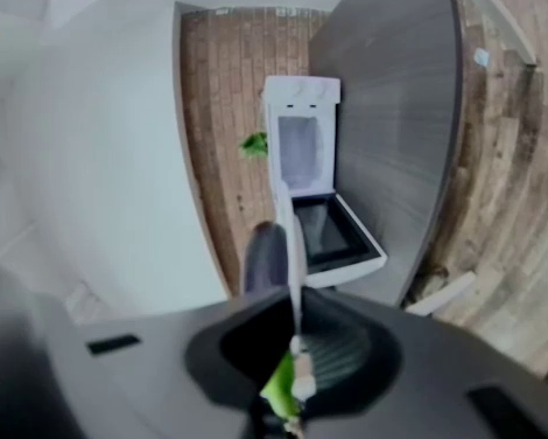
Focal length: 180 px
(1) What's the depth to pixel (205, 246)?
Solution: 100.9 centimeters.
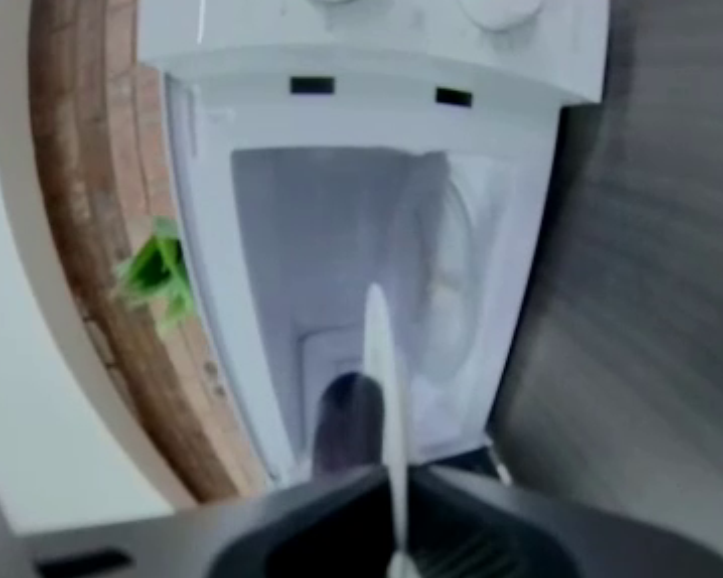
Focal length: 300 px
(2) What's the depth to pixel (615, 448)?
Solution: 14.4 centimeters.
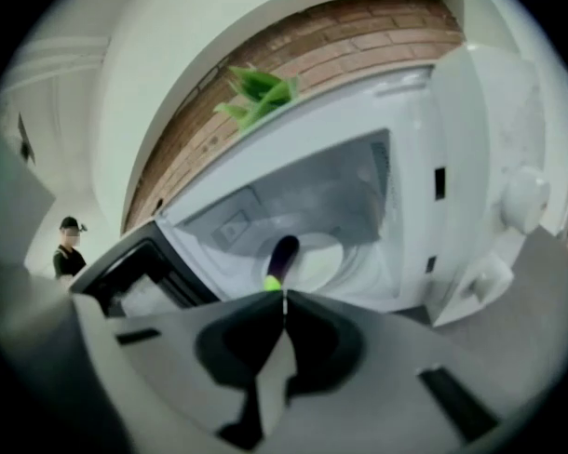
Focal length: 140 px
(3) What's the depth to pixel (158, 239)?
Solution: 17.8 centimeters.
